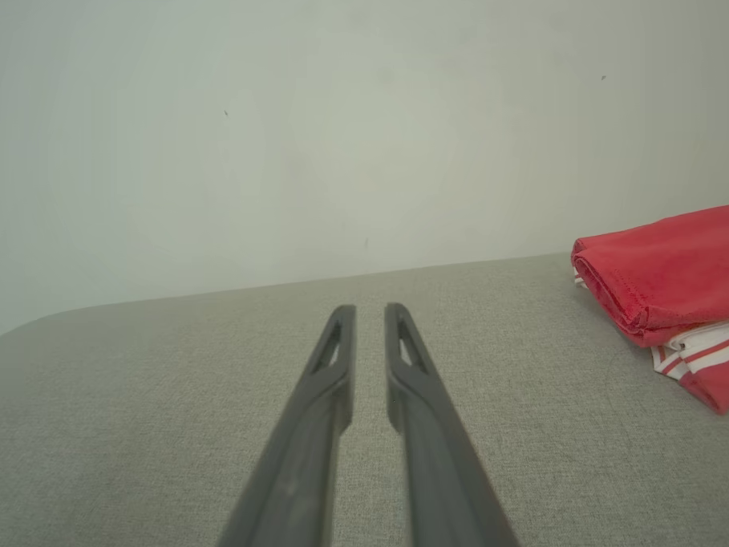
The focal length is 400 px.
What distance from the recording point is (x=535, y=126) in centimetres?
59.1

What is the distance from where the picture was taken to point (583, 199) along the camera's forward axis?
61.2 cm

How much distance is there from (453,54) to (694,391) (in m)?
0.525

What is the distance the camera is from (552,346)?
0.996 ft

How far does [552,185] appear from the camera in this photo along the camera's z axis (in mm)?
613

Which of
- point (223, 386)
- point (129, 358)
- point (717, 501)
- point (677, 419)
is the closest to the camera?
point (717, 501)

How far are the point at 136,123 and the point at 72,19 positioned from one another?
174mm

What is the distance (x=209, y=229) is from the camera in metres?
0.739

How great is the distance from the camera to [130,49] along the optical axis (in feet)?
2.153

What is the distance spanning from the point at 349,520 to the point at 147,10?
0.752m

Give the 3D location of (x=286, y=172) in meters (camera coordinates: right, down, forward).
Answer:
(-0.129, -0.168, 0.679)

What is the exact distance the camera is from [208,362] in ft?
1.216

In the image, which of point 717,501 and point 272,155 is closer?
point 717,501

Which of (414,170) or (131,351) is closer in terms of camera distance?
(131,351)

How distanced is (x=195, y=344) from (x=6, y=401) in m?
0.189

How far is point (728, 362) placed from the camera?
0.747 feet

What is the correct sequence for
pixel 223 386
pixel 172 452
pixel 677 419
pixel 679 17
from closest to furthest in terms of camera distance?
pixel 677 419 → pixel 172 452 → pixel 223 386 → pixel 679 17

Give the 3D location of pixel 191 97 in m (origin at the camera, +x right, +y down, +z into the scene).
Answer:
(-0.277, -0.281, 0.665)

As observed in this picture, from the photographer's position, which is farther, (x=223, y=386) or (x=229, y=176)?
(x=229, y=176)

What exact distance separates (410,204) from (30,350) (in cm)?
56.5

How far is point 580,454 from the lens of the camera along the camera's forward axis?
214 millimetres

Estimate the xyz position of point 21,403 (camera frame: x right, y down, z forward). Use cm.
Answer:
(-33.1, 12.5, 37.5)

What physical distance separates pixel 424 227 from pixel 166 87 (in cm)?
47.3
